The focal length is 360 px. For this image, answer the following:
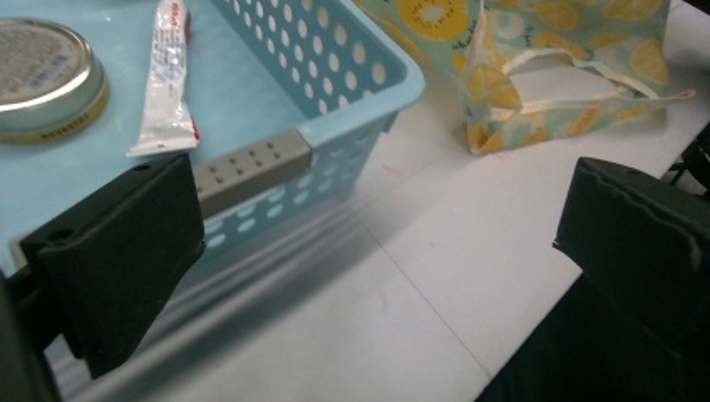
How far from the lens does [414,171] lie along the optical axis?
232 mm

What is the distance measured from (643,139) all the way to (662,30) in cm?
12.3

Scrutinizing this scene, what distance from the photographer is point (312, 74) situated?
0.680 ft

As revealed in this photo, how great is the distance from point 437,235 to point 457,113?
106 mm

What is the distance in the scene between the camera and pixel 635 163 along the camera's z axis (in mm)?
280

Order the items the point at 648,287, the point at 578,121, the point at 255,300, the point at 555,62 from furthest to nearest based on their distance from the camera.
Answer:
the point at 555,62
the point at 578,121
the point at 255,300
the point at 648,287

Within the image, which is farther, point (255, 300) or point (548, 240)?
point (548, 240)

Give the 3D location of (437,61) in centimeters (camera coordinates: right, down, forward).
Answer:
(6.1, -10.3, 26.6)

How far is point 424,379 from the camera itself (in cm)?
16.8

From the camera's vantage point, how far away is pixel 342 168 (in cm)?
18.3

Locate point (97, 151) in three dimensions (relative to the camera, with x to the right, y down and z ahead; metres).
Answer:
(-0.137, -0.026, 0.192)

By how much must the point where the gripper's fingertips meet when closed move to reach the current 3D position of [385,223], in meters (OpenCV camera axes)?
(0.013, 0.017, 0.100)

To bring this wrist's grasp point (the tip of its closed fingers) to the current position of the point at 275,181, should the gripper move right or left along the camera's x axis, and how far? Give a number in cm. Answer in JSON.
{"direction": "left", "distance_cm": 3.1}

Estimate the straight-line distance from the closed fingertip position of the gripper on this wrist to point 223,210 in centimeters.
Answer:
4.6

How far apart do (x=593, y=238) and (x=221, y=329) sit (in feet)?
0.484

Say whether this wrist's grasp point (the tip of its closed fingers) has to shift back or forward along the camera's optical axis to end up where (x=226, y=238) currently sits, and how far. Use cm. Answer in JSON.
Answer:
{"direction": "forward", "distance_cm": 5.7}

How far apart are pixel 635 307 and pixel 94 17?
31.9 cm

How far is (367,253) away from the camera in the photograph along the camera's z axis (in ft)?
0.640

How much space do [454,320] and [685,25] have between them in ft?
1.602

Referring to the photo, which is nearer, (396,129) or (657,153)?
(396,129)

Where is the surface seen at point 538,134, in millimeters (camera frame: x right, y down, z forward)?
(134, -49, 265)

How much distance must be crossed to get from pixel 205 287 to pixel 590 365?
19.9 cm

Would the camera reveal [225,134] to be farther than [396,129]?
No

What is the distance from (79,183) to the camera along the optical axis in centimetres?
18.1

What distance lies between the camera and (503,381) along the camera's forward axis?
17.4 cm

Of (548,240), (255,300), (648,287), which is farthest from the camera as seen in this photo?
(548,240)

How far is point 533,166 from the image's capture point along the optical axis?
257 mm
